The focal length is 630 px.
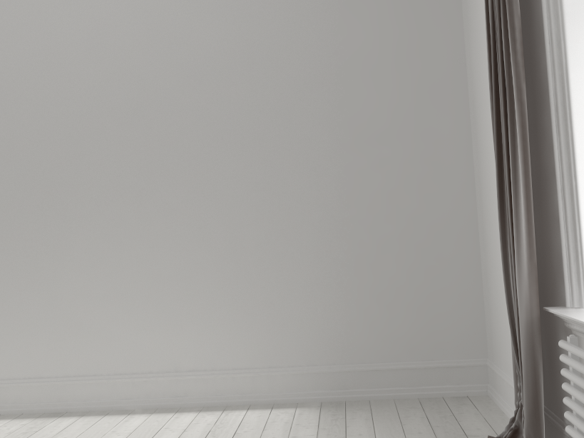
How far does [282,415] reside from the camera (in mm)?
3584

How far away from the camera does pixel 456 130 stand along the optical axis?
3.83 m

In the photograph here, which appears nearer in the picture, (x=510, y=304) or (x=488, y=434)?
(x=510, y=304)

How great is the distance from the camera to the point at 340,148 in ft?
12.7

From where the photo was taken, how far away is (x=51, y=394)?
13.0 feet

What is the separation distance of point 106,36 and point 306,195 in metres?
1.64

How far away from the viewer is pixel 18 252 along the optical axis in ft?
13.2

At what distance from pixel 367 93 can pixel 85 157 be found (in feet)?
5.96

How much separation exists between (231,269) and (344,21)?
169cm

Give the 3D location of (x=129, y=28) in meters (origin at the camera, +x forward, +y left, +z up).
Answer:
(4.01, 1.04, 1.22)

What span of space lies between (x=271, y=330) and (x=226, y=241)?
2.01 feet

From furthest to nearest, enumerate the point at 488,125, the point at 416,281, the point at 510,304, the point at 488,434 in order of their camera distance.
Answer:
the point at 416,281 → the point at 488,125 → the point at 488,434 → the point at 510,304

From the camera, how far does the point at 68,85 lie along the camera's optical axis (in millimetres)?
4030

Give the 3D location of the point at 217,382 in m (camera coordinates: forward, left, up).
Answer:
(3.89, 0.46, -1.00)

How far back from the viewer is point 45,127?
404 centimetres

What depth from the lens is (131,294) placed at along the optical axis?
3960mm

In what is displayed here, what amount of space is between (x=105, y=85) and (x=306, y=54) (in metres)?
1.30

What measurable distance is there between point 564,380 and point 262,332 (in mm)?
1893

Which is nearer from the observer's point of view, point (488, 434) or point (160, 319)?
point (488, 434)

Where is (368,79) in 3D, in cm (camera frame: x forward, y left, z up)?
(388, -47, 86)

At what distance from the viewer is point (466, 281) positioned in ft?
12.5

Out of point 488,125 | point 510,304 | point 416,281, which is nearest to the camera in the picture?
point 510,304
